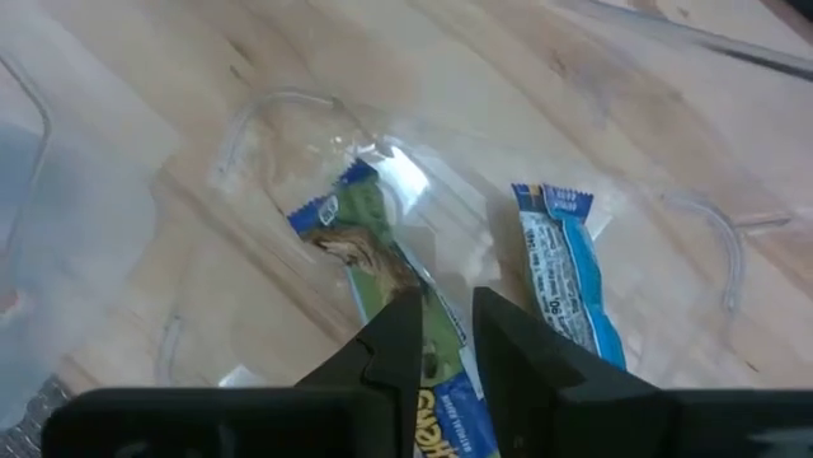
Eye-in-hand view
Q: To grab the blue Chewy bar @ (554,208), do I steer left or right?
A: For the blue Chewy bar @ (554,208), it's right.
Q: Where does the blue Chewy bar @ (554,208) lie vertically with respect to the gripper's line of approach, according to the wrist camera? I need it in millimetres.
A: 10 millimetres up.
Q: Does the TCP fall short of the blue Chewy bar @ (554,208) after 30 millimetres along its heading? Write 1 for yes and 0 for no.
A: 1
